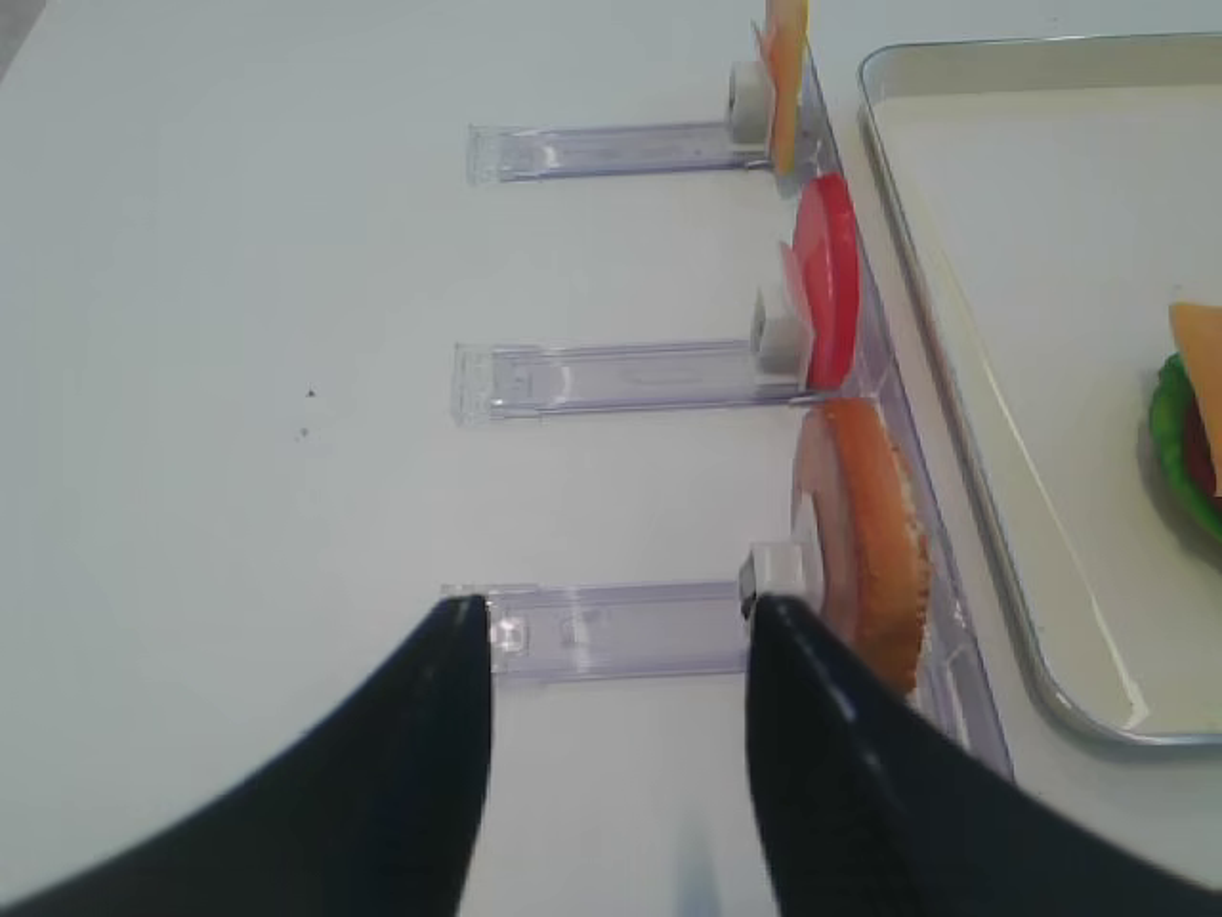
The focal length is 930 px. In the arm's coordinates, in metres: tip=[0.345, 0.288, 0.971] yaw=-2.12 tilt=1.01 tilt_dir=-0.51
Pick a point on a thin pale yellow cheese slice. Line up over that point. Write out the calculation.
Thin pale yellow cheese slice: pixel (1194, 323)
Where the gripper would land: (656, 902)
Gap right in the image ~ 0.205 m
Gap up in the image ~ 0.182 m
Image right, in the arm's axes = (cos(yaw), sin(yaw)) = (cos(-2.12), sin(-2.12)) = (-0.522, -0.853)
Image up, in the arm's axes = (-sin(yaw), cos(yaw)) = (0.853, -0.522)
Move = gap right * image right + gap up * image up = 0.205 * (-0.522, -0.853) + 0.182 * (0.853, -0.522) = (0.048, -0.270) m
New position = tip + move = (0.345, 0.288) + (0.048, -0.270) = (0.393, 0.018) m
Distance to move = sqrt(0.048**2 + (-0.270)**2) = 0.274 m
Already lined up (within 0.02 m)? 0.274 >= 0.02, so no
